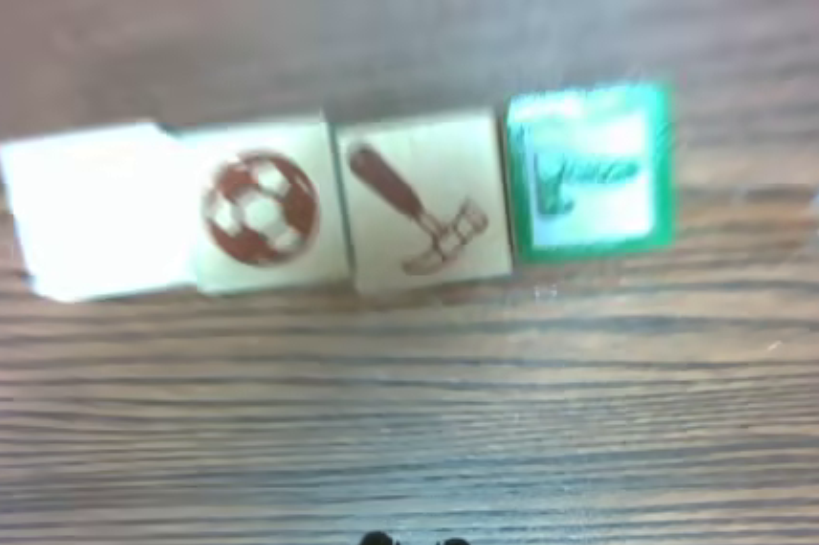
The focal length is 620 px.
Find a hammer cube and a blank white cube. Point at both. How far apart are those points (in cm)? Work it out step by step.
Hammer cube: at (427, 199), depth ≈ 11.6 cm
Blank white cube: at (88, 213), depth ≈ 11.7 cm
Offset across the image ≈ 6.4 cm
Depth offset = 11.7 - 11.6 = 0.1 cm
Distance = √(offset across the image² + depth offset²) = √(6.4² + 0.1²) = 6.4 cm
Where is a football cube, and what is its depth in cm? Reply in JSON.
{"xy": [261, 213], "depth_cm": 11.6}
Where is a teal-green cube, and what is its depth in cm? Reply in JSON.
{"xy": [590, 169], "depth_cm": 11.4}
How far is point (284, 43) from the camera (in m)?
0.137
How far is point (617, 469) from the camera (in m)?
0.159
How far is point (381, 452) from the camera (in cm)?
15.8
